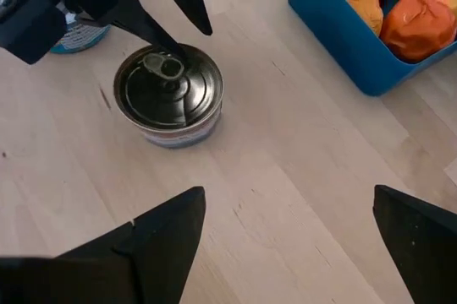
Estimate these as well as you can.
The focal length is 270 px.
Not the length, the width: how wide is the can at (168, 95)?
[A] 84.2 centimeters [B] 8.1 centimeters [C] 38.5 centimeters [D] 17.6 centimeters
[B]

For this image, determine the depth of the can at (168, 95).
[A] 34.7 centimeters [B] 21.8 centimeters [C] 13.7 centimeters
[B]

